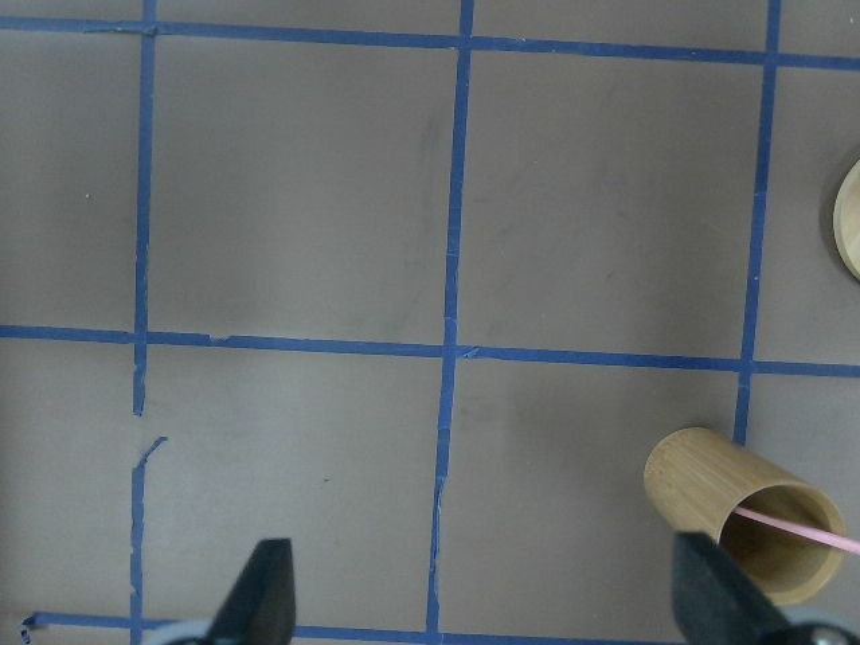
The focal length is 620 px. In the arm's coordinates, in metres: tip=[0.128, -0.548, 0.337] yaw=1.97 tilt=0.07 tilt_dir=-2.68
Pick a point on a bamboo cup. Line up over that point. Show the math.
Bamboo cup: pixel (700, 476)
Going straight down, the gripper lands at: (451, 386)
Error right in the picture ≈ 0.167 m
Error up in the picture ≈ -0.054 m
Picture right, in the arm's axes = (cos(yaw), sin(yaw)) = (cos(1.97), sin(1.97)) = (-0.389, 0.921)
Picture up, in the arm's axes = (-sin(yaw), cos(yaw)) = (-0.921, -0.389)
Move = error right × picture right + error up × picture up = 0.167 × (-0.389, 0.921) + (-0.054) × (-0.921, -0.389) = (-0.015, 0.175) m
New position = tip + move = (0.128, -0.548) + (-0.015, 0.175) = (0.113, -0.373) m
Distance to move = √((-0.015)² + 0.175²) = 0.176 m
Lined up before moving (within 0.02 m)? 0.176 ≥ 0.02, so no
